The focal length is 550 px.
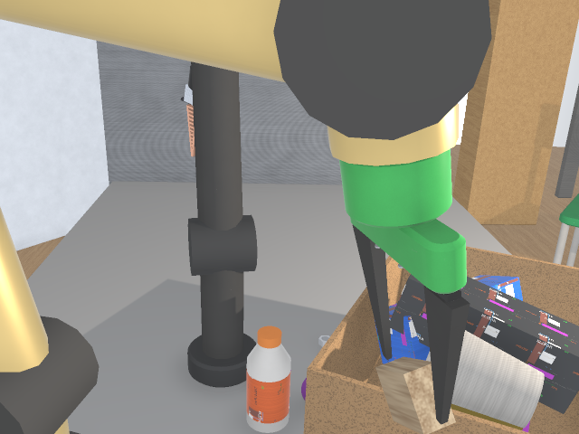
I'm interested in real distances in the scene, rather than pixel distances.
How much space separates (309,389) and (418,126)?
1.149ft

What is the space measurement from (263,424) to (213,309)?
16.5 centimetres

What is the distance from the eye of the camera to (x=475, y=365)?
544mm

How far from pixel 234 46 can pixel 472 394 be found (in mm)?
416

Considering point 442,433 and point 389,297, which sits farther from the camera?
point 389,297

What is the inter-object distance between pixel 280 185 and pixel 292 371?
917mm

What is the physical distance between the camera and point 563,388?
587mm

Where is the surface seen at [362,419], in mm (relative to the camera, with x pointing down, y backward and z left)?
(199, -535, -72)

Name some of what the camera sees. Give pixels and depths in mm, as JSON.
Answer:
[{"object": "bottle", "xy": [268, 382], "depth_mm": 667}, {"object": "cup", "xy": [496, 382], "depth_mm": 537}, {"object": "block", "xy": [411, 394], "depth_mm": 416}]

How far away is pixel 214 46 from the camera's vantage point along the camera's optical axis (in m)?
0.326

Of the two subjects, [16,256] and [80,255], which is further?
[80,255]

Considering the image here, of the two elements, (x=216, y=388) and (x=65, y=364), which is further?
(x=216, y=388)

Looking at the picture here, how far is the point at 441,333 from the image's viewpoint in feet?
1.166

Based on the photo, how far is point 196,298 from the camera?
1008mm

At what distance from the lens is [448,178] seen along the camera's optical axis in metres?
0.347

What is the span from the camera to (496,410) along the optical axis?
1.777 feet

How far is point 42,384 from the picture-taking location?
50.6 centimetres

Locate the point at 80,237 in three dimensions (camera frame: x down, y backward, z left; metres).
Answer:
(0.047, -1.255, 0.480)
